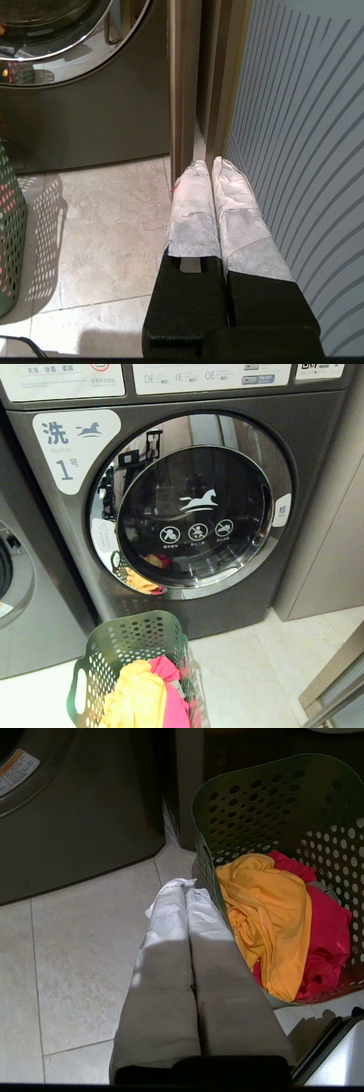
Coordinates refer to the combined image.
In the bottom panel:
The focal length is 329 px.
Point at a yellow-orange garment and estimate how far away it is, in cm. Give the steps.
Pixel: (265, 915)
Edge pixels: (252, 854), (296, 992)
Span in the image = √((296 − 252)² + (992 − 854)²) = 145 px
Real span ≈ 27.5 cm
Distance from the camera = focal length × real span ÷ span in the image = 329 × 27.5 ÷ 145 = 62.4 cm
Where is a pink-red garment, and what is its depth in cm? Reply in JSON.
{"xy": [325, 940], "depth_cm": 60.3}
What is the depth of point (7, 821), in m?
0.602
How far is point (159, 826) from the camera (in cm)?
77.3
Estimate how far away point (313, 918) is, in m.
0.612
